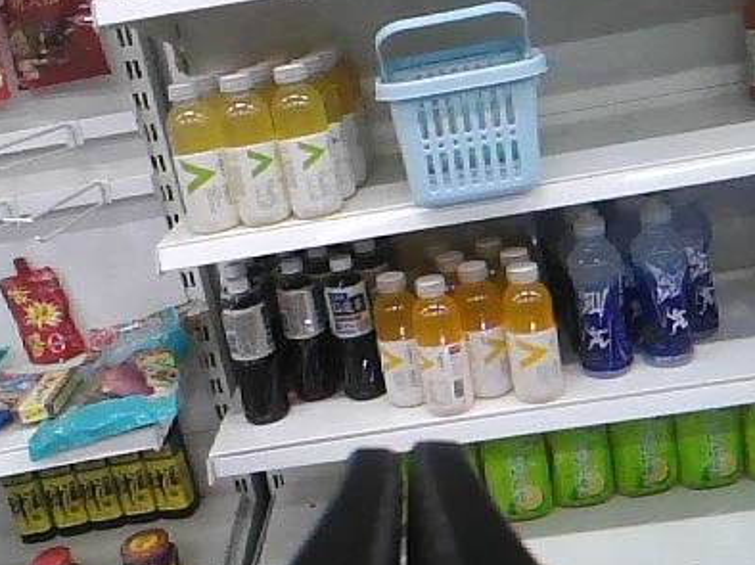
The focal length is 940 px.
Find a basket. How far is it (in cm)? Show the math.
Pixel: (464, 102)
Edge pixels: (394, 118), (535, 92)
Span in the image = √((535 − 394)² + (118 − 92)²) = 143 px
Physical span ≈ 16.1 cm
Depth = focal length × physical span / span in the image = 940 × 16.1 / 143 = 105.8 cm
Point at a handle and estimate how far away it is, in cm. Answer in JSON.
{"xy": [468, 14], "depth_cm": 104.4}
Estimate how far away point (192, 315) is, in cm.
151.1
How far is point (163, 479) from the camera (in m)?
1.59
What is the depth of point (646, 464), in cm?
142.3
